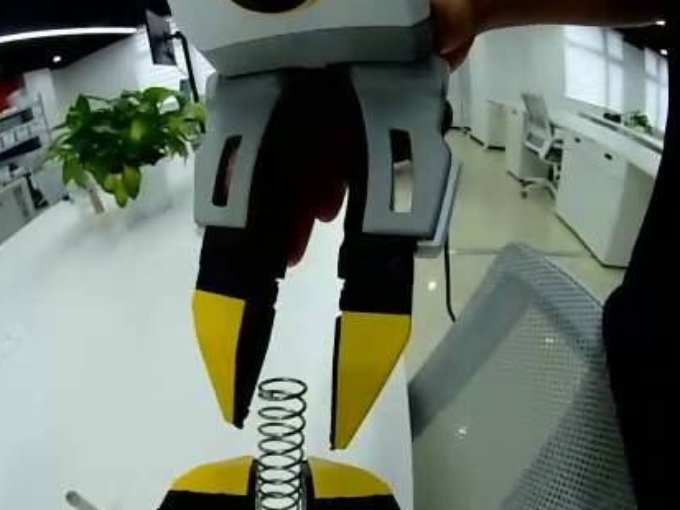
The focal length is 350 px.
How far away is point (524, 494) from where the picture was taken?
0.592 ft

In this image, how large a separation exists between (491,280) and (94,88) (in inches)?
290.19

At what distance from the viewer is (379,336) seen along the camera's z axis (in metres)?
0.097

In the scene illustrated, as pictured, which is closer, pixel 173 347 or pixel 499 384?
pixel 499 384

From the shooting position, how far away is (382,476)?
0.755 feet

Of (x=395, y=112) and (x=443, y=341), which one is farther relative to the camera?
(x=443, y=341)

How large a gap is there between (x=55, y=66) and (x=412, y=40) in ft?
26.647

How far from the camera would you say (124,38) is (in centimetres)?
456.5

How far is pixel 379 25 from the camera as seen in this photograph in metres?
0.086

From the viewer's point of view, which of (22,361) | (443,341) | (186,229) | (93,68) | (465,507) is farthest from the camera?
(93,68)

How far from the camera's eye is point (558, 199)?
244.0 cm

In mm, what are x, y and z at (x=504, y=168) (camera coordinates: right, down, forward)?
(1939, -1043, 3678)

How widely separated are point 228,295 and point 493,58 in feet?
16.362

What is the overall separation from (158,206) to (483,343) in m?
0.758

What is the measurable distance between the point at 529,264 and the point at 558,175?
128.71 inches

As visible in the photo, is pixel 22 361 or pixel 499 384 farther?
pixel 22 361

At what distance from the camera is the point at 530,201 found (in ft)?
9.363

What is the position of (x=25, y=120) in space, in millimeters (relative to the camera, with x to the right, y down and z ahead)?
(-5353, -2703, 3956)

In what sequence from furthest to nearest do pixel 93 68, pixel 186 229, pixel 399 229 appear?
pixel 93 68 > pixel 186 229 > pixel 399 229

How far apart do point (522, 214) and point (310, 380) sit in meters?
2.812

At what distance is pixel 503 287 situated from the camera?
245 millimetres

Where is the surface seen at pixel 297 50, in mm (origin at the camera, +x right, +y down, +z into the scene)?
(-11, -68, 100)

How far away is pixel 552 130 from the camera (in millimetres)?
2451
